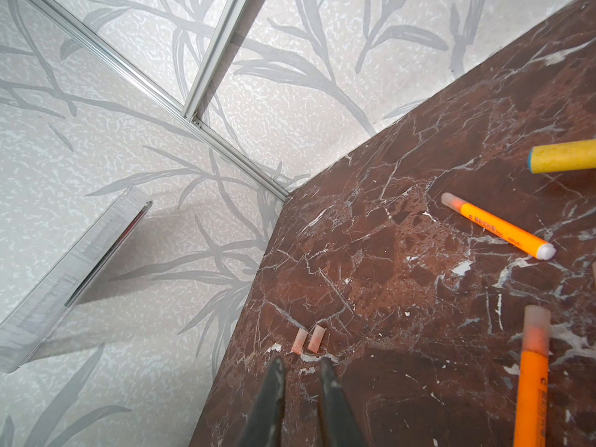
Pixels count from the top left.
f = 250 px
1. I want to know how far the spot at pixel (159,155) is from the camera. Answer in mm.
The depth is 719 mm.
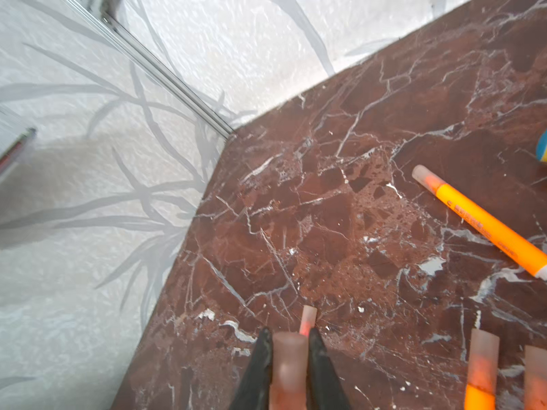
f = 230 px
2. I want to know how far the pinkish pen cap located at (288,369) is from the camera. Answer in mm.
The depth is 81 mm.
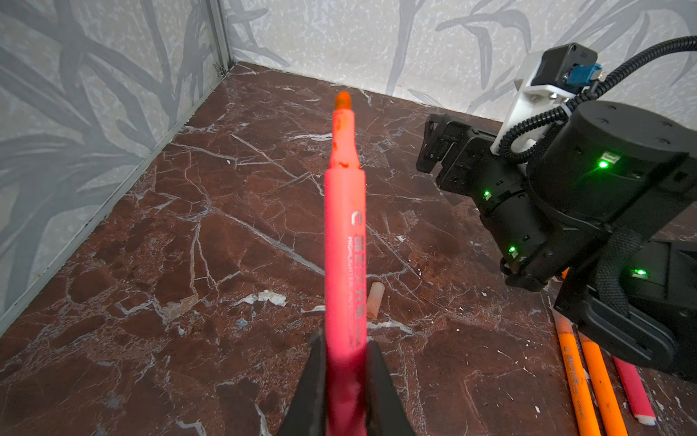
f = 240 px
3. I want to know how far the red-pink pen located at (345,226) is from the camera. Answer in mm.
The depth is 80 mm.
